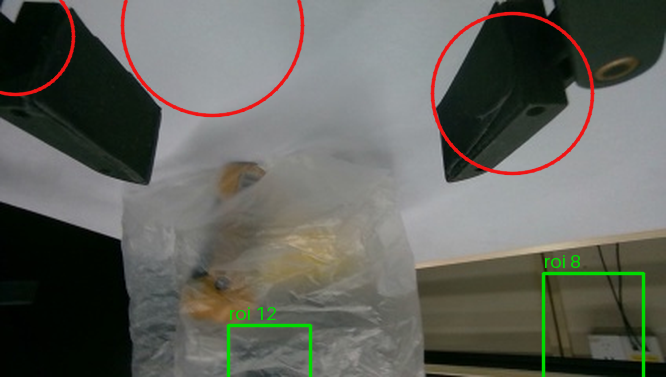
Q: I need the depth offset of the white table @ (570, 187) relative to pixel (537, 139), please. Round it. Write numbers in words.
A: five centimetres
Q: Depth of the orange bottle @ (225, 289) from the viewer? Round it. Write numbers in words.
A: twenty-six centimetres
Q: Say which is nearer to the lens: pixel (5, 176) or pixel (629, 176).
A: pixel (629, 176)
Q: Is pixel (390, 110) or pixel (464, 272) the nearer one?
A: pixel (390, 110)
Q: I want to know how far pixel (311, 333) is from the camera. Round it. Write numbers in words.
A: twenty-four centimetres
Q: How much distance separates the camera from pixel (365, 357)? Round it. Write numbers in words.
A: twenty-three centimetres
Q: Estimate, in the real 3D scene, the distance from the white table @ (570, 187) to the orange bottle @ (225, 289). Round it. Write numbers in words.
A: thirty centimetres
